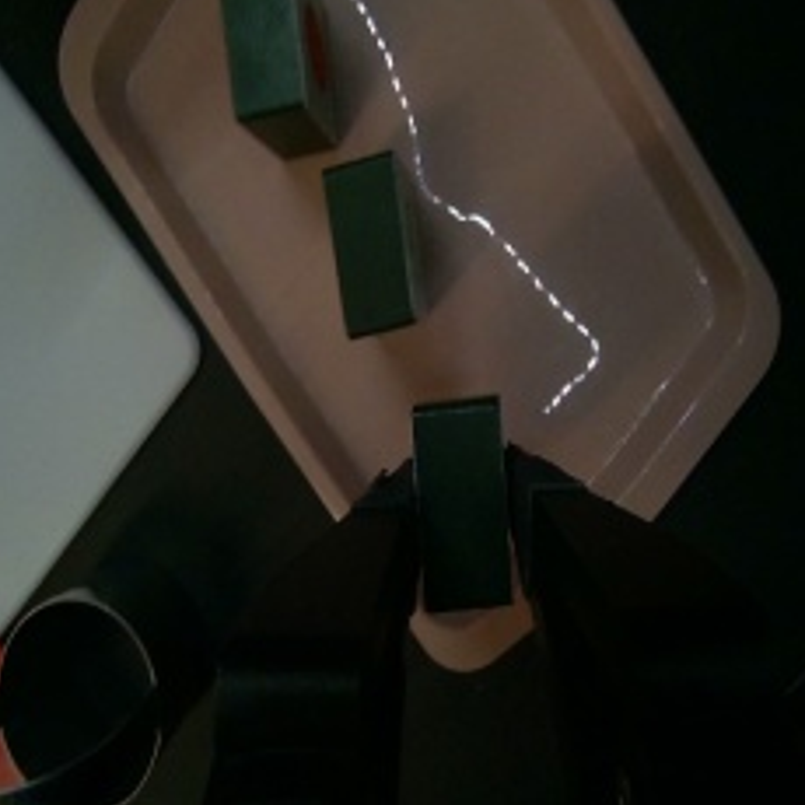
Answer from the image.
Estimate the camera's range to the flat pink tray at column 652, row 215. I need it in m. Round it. around 0.19m
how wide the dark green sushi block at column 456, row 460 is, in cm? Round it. around 2cm
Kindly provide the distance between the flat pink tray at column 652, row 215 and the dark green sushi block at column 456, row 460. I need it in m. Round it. around 0.11m
